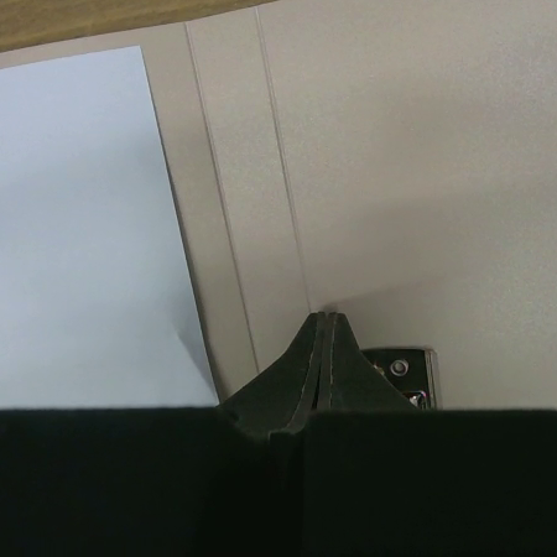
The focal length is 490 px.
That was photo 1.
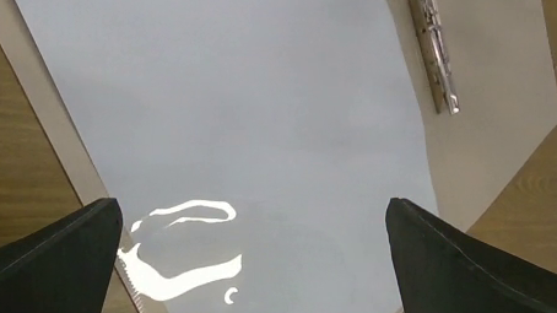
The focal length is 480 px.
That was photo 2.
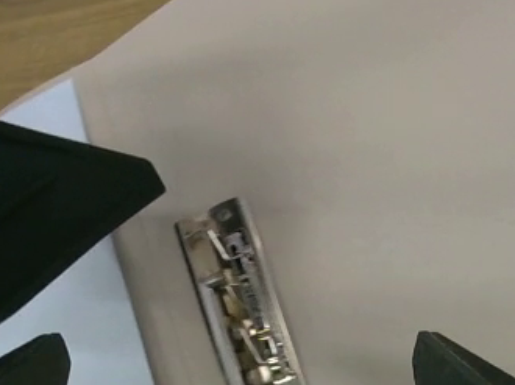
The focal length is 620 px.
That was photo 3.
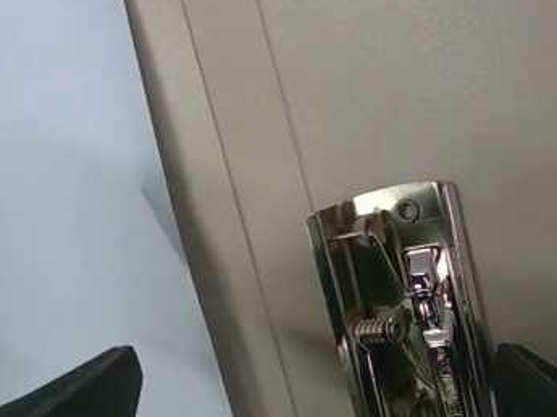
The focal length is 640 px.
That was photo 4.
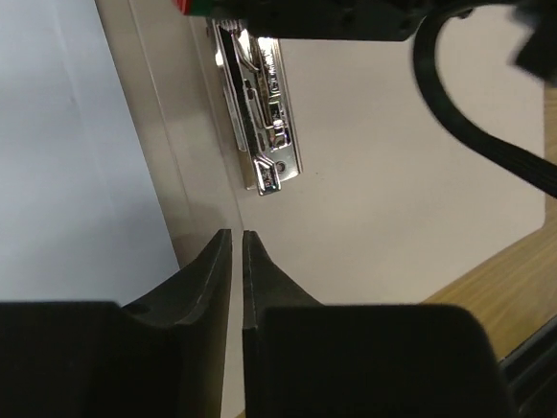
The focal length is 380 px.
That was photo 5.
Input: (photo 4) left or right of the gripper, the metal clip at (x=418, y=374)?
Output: Right.
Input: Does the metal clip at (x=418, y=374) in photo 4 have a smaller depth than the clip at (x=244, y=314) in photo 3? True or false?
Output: True.
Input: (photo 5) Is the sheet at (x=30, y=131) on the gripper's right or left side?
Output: Left.
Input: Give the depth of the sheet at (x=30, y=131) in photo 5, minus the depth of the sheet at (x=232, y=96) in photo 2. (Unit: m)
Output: -0.121m.
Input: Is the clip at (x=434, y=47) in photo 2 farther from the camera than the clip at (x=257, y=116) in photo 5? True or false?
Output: True.
